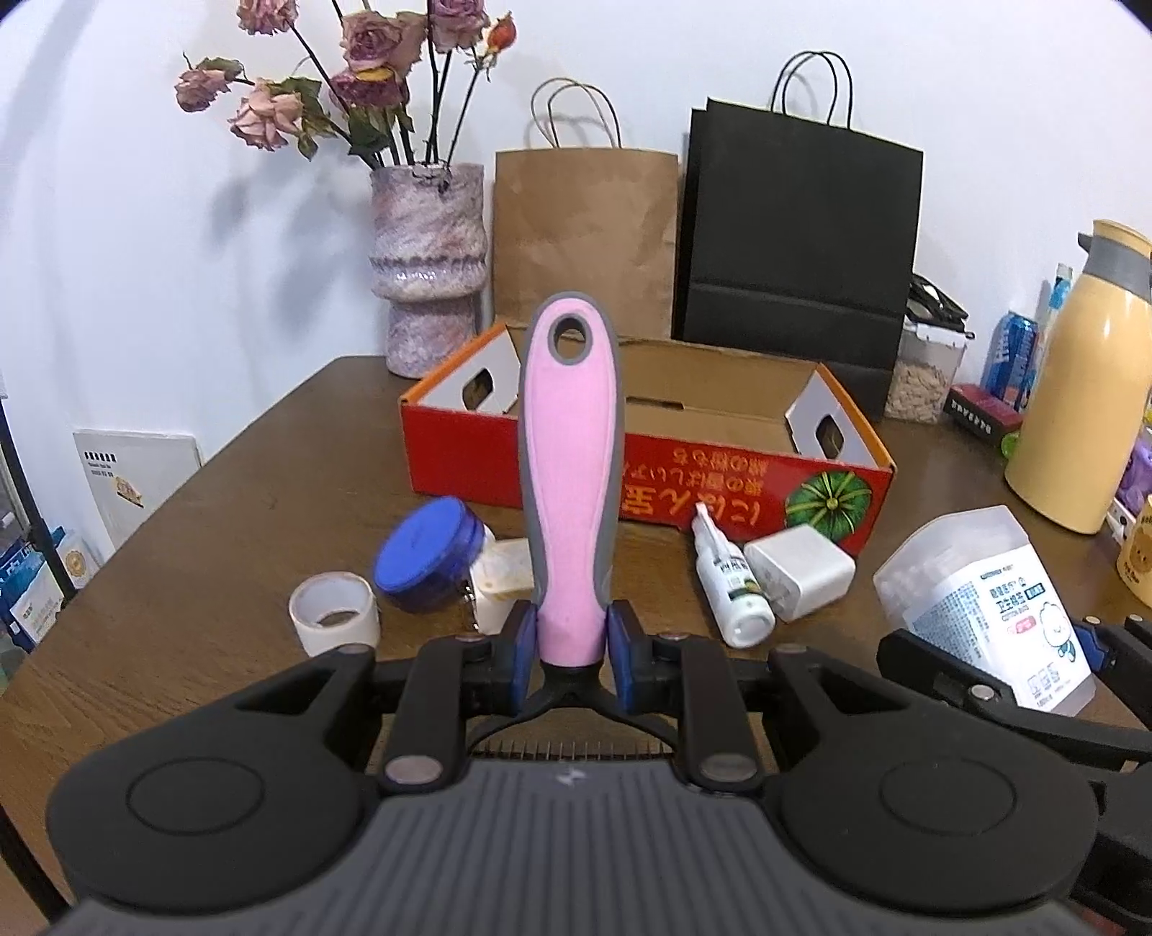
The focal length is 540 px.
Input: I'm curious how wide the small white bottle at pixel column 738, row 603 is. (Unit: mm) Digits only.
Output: 27
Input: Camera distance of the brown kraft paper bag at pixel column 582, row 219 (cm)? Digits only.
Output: 52.0
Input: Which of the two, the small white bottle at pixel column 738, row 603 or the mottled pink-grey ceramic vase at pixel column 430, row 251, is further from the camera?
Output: mottled pink-grey ceramic vase
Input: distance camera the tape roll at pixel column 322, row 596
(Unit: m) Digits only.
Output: 0.246
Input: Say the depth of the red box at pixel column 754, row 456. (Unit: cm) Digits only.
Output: 30.4
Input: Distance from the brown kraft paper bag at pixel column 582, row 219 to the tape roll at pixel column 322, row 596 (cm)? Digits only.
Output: 45.4
